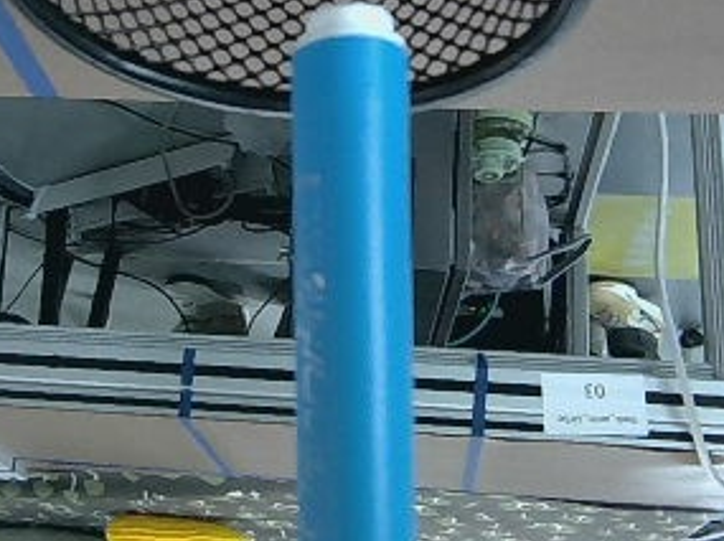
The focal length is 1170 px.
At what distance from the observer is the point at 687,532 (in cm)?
128.1

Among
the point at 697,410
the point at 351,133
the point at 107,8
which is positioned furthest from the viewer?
the point at 697,410

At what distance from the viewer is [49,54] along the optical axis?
0.384 m

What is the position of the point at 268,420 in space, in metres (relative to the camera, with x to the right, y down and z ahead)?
(-0.079, 0.125, 0.984)

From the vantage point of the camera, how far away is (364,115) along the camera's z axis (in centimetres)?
14.1

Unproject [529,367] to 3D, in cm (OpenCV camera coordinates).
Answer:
(13.6, 7.9, 98.2)

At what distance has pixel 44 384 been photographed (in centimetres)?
99.8

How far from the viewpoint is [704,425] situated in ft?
3.163

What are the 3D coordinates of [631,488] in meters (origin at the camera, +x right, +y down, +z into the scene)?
(0.245, 0.199, 1.112)

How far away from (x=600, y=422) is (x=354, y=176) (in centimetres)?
85.7

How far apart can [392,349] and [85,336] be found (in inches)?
35.72

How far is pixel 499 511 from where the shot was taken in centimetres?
127.0

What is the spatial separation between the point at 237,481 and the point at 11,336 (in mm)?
321

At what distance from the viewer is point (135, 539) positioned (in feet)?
4.804

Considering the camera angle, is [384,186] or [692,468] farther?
[692,468]

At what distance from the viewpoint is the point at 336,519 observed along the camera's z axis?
141mm

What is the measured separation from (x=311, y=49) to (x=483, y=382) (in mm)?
851

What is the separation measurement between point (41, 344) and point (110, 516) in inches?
22.67

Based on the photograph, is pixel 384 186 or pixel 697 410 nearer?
pixel 384 186

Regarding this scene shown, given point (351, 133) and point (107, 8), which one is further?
point (107, 8)

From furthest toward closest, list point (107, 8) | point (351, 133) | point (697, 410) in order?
point (697, 410) > point (107, 8) > point (351, 133)

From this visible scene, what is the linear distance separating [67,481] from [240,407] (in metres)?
0.415

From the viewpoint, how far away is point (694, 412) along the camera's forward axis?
963mm
